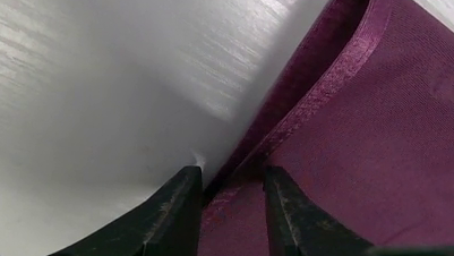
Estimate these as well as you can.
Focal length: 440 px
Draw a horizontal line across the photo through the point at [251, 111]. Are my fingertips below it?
Yes.
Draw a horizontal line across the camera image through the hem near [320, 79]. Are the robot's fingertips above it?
No.
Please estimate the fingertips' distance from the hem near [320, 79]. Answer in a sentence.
I'd put it at 4.3 centimetres.
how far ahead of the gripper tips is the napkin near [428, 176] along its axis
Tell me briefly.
1.7 centimetres.
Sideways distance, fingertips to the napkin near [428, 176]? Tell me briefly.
Around 8.0 centimetres to the right.
